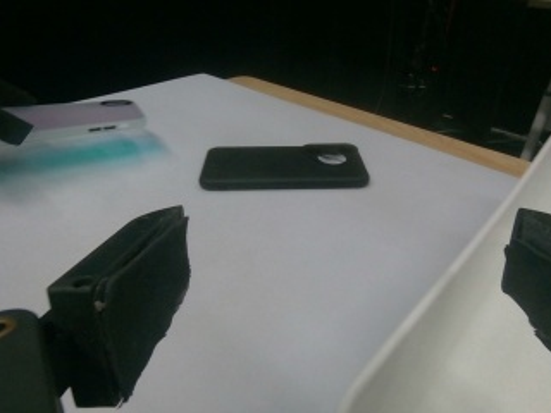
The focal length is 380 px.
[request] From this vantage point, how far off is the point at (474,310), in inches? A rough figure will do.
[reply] In this image, the depth of the point at (474,310) is roughly 8 in.
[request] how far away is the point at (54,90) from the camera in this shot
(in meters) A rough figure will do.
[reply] The z-distance from the camera to the point at (54,90) is 1.07 m.
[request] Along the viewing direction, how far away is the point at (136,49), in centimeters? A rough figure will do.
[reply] The point at (136,49) has a depth from the camera of 122 cm.
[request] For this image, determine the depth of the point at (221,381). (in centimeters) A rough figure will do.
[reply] Relative to the camera, the point at (221,381) sits at a depth of 20 cm.
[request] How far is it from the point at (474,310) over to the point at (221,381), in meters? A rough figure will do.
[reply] Straight-line distance, the point at (474,310) to the point at (221,381): 0.15 m.
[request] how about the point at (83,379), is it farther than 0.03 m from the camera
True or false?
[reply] True
